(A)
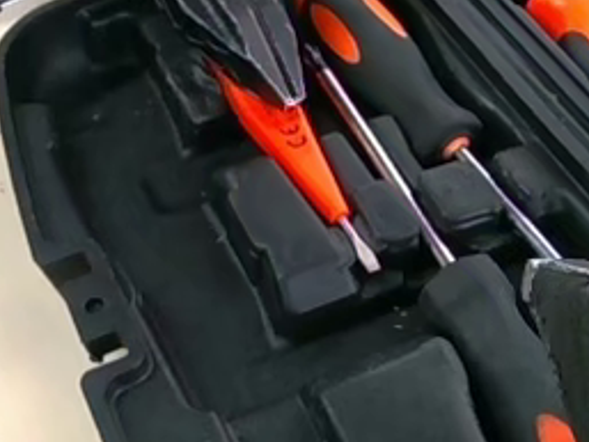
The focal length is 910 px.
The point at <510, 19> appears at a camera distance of 288 mm.
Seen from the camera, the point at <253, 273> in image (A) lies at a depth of 249 mm.
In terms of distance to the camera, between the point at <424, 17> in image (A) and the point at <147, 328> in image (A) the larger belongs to the point at <424, 17> in image (A).
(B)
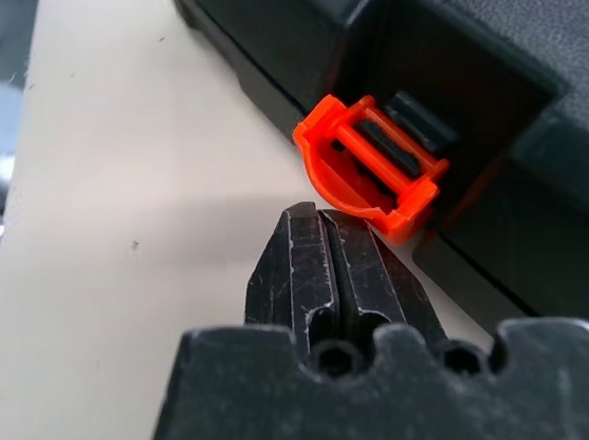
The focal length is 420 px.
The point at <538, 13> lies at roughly 75 mm from the camera.
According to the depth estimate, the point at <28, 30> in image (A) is 281 mm from the camera.
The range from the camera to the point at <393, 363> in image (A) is 222 mm.
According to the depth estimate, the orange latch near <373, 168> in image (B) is 84 mm from the camera.
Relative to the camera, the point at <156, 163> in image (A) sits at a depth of 278 mm.
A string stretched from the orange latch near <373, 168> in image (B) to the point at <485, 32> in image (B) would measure 31 mm.
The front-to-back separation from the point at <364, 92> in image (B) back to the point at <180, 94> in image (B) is 48 mm.
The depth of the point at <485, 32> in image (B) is 73 mm.
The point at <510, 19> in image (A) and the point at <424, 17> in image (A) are 26 mm apart.
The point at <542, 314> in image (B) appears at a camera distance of 84 mm.
